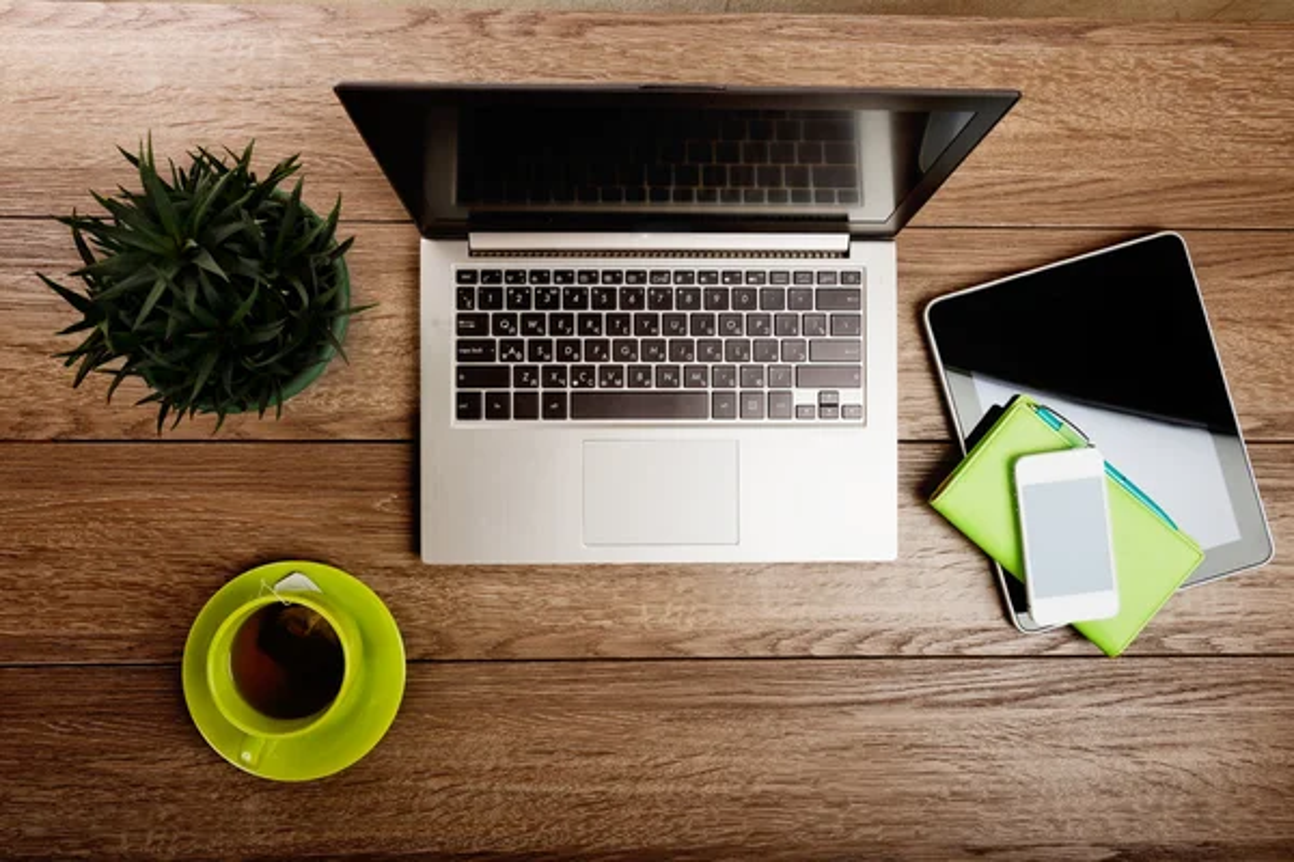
Say the depth of the spot at pixel x=11, y=462. Report lengths in millimetres. Digits only. 853
Please tell me the depth of the laptop keyboard seen at x=658, y=345 as seen from the camera. Report lengths in millimetres. Digits only. 843
The coffee cup seen at x=283, y=666: less than 1400 millimeters from camera? Yes
How far does the laptop seen at x=661, y=315 sit from the green notebook seen at x=1129, y=520? Report lengths in millimetres. Digits only. 340
